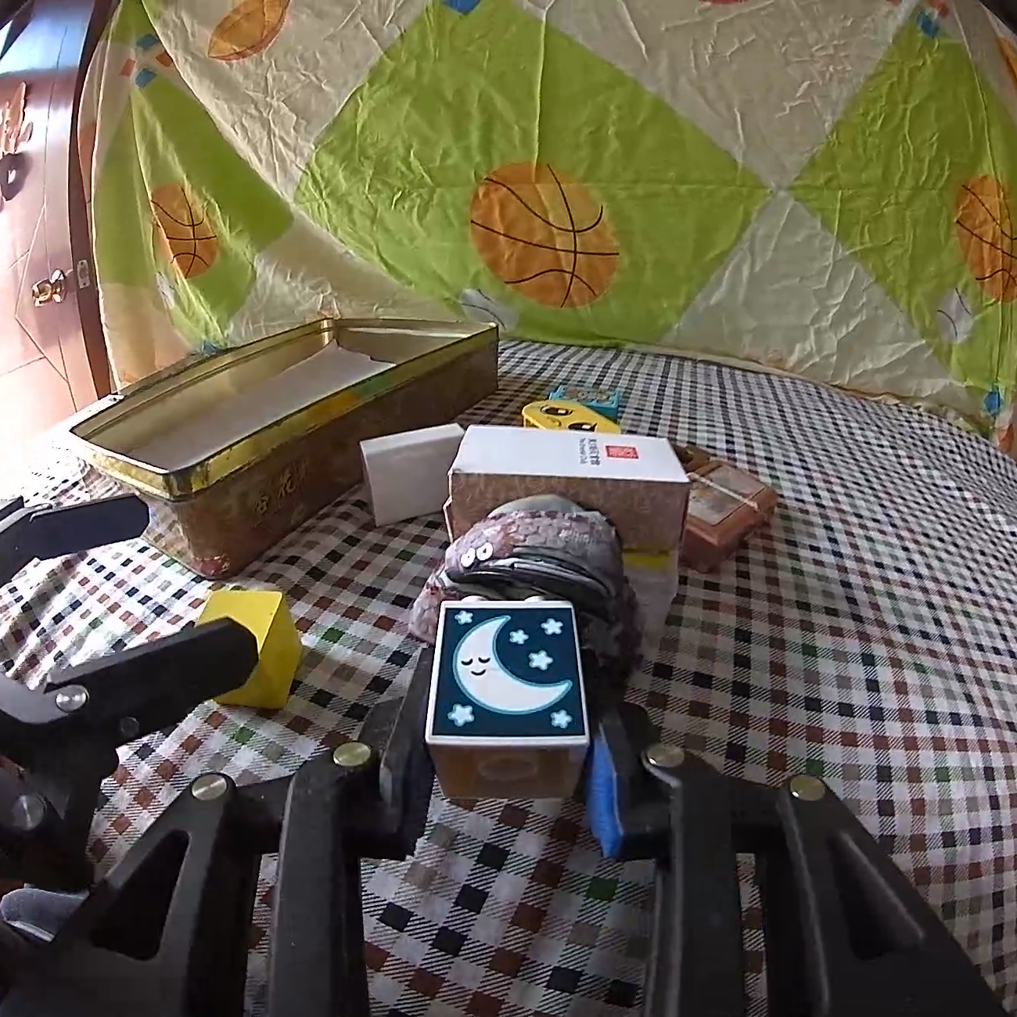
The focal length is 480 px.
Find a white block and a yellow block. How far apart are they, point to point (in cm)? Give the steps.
White block: at (404, 468), depth ≈ 20.2 cm
Yellow block: at (552, 415), depth ≈ 24.7 cm
Gap in the image plane ≈ 7.6 cm
Depth gap = 24.7 − 20.2 = 4.5 cm
Total distance = √(gap in the image plane² + depth gap²) = √(7.6² + 4.5²) = 8.8 cm
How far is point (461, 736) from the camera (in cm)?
8.5
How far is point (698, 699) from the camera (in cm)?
13.8
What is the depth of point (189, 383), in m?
0.305
